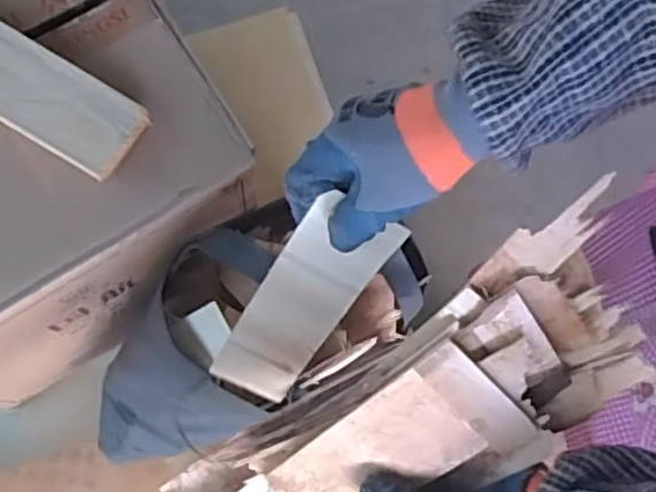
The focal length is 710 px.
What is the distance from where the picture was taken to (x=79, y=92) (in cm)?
49.2

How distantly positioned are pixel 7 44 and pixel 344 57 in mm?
919

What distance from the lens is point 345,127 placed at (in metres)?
0.413

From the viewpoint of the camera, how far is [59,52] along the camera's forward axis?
505mm

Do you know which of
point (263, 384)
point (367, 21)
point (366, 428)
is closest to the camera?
point (366, 428)

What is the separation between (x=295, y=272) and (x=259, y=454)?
126 millimetres

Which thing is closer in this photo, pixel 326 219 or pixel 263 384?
pixel 326 219

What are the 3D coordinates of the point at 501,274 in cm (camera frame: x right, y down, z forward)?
(9.9, 1.7, 40.7)

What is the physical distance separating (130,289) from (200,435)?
0.148 meters

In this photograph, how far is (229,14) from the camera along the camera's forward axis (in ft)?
4.374

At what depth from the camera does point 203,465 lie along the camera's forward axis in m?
0.466

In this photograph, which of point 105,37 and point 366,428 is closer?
point 366,428

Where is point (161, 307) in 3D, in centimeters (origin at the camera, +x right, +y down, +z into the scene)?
(-13.6, 5.0, 57.6)

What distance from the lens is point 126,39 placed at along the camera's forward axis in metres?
0.520

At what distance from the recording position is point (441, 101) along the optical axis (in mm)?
391

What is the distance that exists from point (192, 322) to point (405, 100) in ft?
0.828

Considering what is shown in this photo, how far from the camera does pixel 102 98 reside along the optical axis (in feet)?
1.615

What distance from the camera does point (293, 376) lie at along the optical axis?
545mm

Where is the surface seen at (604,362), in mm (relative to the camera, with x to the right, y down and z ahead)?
(170, 72, 437)

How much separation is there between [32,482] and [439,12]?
1.112 meters

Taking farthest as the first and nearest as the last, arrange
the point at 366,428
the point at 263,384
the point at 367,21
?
the point at 367,21, the point at 263,384, the point at 366,428

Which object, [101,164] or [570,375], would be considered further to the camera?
[101,164]

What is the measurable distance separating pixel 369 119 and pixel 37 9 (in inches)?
10.92
